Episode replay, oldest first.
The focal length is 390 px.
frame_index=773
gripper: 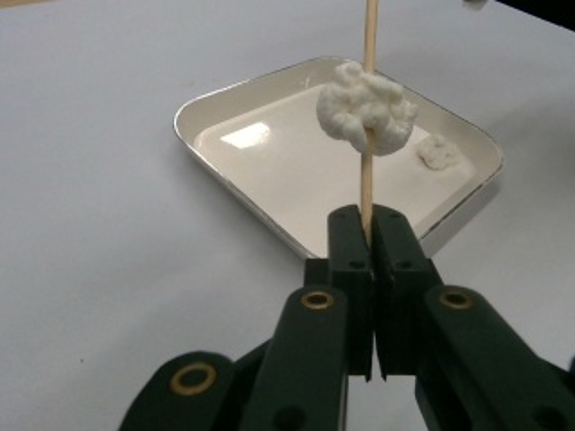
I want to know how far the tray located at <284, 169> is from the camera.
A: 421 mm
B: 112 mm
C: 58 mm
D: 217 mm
D: 217 mm
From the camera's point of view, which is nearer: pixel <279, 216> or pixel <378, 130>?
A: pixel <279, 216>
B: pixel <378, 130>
B: pixel <378, 130>
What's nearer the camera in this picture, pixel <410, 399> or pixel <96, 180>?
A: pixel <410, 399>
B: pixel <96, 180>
A: pixel <410, 399>
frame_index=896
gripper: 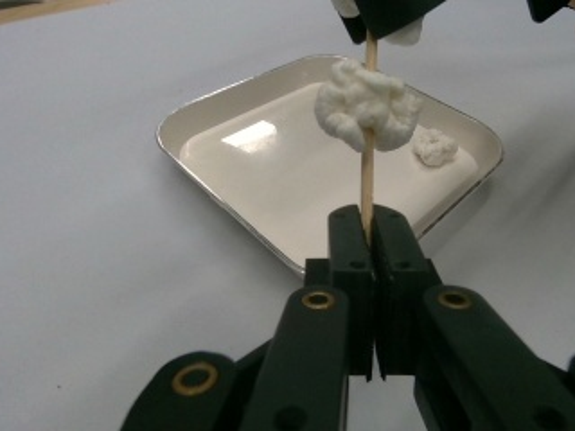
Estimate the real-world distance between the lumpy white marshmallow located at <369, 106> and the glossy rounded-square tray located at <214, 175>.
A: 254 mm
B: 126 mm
B: 126 mm
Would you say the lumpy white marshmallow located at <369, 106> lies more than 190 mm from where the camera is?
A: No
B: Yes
A: No
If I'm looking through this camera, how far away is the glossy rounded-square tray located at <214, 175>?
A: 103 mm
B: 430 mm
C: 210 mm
C: 210 mm
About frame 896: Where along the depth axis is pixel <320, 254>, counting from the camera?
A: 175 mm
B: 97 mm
A: 175 mm
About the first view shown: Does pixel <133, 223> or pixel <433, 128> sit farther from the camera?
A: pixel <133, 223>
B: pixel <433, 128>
B: pixel <433, 128>
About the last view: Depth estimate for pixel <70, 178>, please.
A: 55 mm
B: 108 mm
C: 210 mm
C: 210 mm
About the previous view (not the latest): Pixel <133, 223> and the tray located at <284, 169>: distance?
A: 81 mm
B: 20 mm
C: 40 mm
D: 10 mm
A: 81 mm
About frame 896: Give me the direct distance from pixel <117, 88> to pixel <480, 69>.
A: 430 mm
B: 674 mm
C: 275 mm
C: 275 mm
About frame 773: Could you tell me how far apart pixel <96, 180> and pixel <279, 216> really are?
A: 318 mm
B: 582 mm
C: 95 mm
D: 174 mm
C: 95 mm
